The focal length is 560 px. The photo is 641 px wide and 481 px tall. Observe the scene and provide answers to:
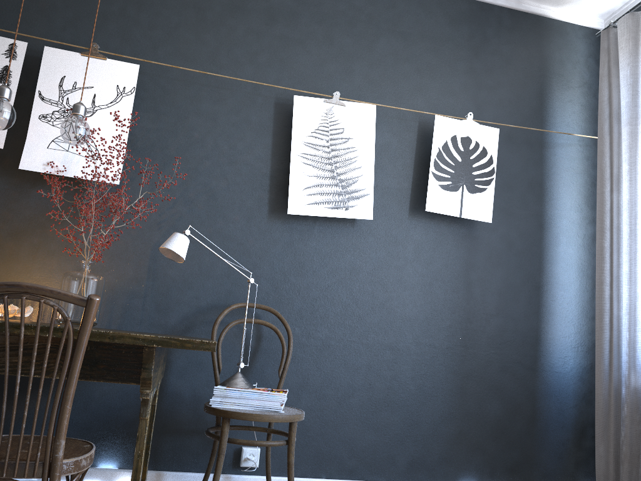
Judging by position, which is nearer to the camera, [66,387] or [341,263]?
[66,387]

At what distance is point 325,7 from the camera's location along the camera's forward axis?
3.22 metres

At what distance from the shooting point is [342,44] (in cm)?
321

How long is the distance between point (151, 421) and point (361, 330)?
1.21m

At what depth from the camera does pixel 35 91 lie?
9.18ft

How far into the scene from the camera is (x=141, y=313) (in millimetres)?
2755

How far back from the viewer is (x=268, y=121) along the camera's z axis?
3.05 meters

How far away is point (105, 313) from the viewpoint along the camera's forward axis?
2.72 metres

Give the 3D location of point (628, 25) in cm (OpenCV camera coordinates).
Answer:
(175, -127, 315)

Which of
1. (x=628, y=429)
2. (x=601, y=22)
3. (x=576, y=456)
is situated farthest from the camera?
(x=601, y=22)

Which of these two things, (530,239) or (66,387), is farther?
(530,239)

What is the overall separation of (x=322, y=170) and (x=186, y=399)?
4.47 ft

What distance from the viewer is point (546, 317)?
10.6 ft

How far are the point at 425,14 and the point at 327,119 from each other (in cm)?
99

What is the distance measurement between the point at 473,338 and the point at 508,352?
23 cm

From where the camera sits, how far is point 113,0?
116 inches

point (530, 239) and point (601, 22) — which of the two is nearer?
point (530, 239)

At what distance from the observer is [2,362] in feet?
5.55

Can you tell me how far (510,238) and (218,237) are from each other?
5.54 ft

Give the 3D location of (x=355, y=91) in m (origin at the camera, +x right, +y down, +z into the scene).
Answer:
(0.20, -0.90, 3.19)

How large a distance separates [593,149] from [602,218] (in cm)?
56

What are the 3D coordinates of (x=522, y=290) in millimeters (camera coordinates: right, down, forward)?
(1176, 238, 3234)

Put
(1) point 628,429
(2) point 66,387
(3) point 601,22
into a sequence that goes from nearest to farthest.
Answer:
1. (2) point 66,387
2. (1) point 628,429
3. (3) point 601,22
